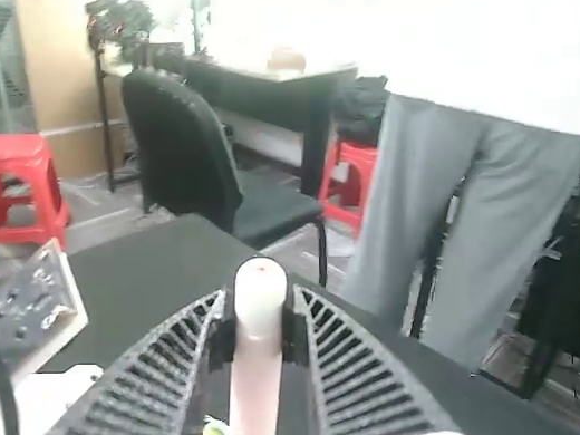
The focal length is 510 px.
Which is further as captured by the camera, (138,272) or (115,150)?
(115,150)

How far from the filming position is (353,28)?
2050mm

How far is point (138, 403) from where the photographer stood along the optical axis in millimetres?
86

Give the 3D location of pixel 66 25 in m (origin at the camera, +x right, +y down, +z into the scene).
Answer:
(-0.955, -0.822, 2.159)

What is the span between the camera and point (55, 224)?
1.82 meters

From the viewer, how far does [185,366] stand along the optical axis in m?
0.10

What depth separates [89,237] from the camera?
6.502 ft

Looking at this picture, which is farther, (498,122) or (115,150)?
(115,150)

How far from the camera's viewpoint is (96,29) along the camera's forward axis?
80.85 inches

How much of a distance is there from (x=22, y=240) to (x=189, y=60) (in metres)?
0.92

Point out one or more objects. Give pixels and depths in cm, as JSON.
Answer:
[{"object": "pale white stick", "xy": [260, 334], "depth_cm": 12.4}]

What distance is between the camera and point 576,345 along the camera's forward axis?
153.3 centimetres

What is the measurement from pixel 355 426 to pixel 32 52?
240.0 cm

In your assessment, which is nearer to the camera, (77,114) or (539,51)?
(539,51)

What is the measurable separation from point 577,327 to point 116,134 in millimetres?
2055

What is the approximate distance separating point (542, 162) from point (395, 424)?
0.80 meters

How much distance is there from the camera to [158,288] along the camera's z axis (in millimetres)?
659

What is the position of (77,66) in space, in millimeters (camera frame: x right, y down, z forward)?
(-946, -673, 2252)
